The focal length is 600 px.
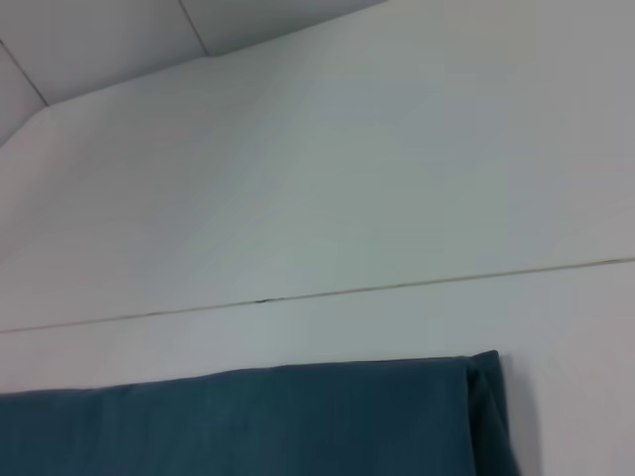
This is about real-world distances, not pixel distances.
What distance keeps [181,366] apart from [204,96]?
529 mm

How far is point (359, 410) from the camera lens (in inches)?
13.01

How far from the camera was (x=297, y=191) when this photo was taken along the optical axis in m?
0.589

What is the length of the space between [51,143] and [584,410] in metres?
0.938

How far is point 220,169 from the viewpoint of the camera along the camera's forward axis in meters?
0.692

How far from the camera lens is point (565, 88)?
0.542 m

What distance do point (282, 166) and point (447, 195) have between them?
0.211 m

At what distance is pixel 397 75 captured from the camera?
0.695 m

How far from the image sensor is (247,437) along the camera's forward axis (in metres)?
0.359

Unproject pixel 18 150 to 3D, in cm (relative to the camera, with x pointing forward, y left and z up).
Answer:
(104.7, 52.5, 15.5)

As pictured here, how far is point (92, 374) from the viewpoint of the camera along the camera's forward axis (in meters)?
0.498

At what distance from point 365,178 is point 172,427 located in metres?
0.280

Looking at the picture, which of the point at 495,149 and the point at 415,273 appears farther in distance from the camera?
the point at 495,149

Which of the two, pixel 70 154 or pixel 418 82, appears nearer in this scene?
pixel 418 82

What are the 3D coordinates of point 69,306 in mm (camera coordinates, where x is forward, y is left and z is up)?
(591, 247, -65)

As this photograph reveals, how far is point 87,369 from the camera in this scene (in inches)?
19.90

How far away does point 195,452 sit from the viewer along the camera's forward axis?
374 millimetres

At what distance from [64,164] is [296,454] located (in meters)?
0.718

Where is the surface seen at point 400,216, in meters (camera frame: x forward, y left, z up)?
(0.496, -0.064, 0.019)

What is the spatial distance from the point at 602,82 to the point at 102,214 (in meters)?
0.552

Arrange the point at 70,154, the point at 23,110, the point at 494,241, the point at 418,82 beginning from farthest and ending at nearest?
1. the point at 23,110
2. the point at 70,154
3. the point at 418,82
4. the point at 494,241

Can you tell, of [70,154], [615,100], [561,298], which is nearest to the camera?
[561,298]
